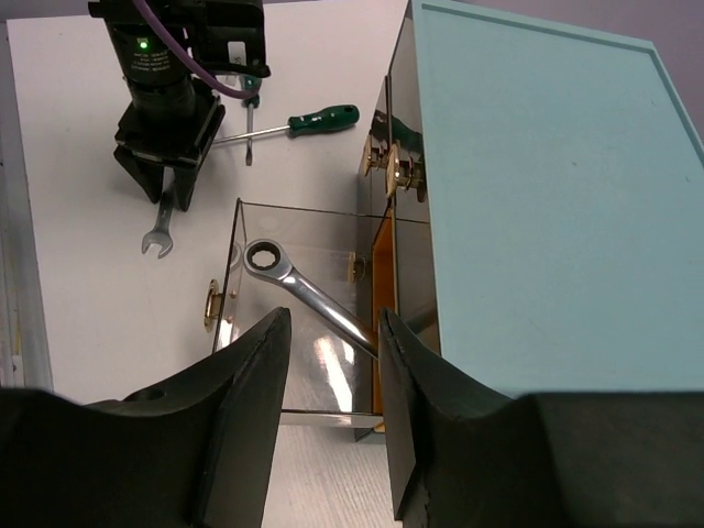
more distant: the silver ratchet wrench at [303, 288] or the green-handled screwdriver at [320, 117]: green-handled screwdriver
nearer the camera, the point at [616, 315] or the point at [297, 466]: point at [616, 315]
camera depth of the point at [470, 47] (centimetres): 34
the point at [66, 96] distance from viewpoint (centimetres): 53
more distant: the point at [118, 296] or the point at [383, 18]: point at [383, 18]
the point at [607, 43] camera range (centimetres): 38
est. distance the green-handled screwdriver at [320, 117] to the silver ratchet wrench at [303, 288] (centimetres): 29
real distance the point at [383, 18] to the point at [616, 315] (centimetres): 67
